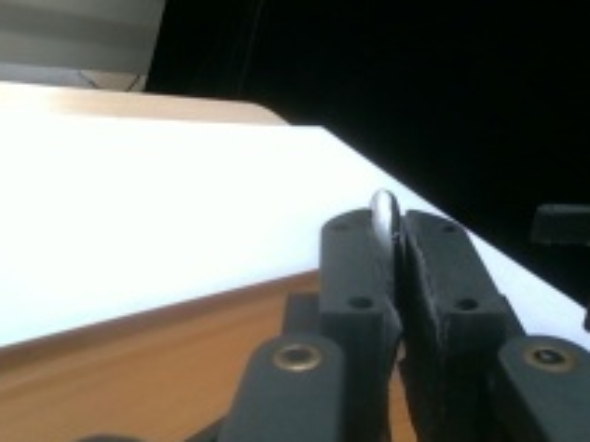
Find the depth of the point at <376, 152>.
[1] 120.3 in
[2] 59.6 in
[2]
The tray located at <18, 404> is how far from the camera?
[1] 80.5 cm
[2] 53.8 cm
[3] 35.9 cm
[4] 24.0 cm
[4]
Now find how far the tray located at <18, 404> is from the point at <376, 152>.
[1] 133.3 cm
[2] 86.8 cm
[1]
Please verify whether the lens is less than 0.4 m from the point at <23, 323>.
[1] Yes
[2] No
[1]
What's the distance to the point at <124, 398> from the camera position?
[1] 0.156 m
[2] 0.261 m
[2]
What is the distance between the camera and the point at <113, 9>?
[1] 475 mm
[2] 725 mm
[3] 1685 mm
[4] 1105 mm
[3]
